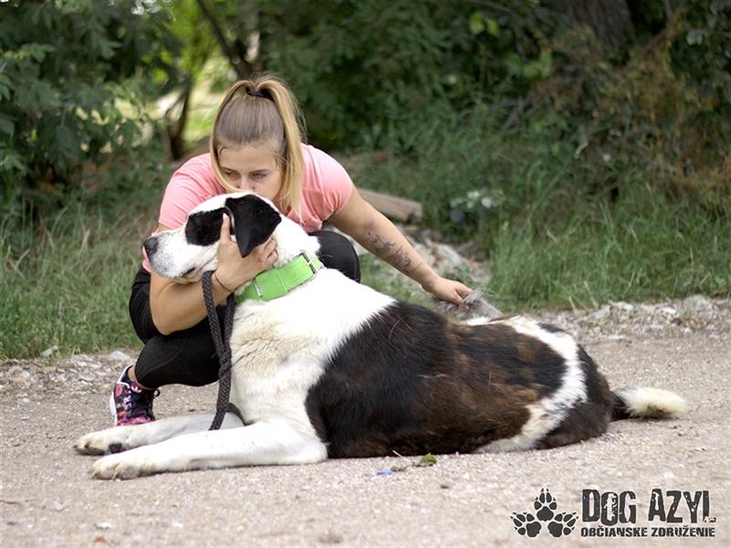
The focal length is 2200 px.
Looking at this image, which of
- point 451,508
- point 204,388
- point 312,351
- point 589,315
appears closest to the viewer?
point 451,508

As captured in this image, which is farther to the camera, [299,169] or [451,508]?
[299,169]

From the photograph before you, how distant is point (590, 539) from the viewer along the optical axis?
6.14 metres

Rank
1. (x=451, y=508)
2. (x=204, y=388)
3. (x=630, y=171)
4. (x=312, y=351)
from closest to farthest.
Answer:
(x=451, y=508), (x=312, y=351), (x=204, y=388), (x=630, y=171)

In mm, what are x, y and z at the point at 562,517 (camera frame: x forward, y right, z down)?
(6441, 577, 713)

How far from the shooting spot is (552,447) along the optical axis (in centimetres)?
813

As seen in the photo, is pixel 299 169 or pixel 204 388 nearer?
pixel 299 169

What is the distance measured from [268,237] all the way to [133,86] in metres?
7.74

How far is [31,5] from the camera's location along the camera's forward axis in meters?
14.7

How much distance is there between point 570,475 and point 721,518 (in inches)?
37.6

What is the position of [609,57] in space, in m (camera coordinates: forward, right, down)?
(17.55, 1.94, -1.73)

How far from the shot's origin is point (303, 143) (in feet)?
31.0

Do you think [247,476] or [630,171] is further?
[630,171]

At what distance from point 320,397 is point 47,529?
5.14 feet

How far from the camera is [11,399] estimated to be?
10477 millimetres

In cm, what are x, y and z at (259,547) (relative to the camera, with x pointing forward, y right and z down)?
(594, -29, 74)

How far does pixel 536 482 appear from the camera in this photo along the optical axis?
23.4 ft

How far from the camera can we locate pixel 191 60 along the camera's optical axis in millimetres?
21031

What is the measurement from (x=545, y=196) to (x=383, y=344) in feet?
28.9

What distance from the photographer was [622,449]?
8016 millimetres

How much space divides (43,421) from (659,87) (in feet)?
24.9

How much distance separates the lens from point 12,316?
1195 cm

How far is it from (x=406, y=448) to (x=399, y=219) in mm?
8777
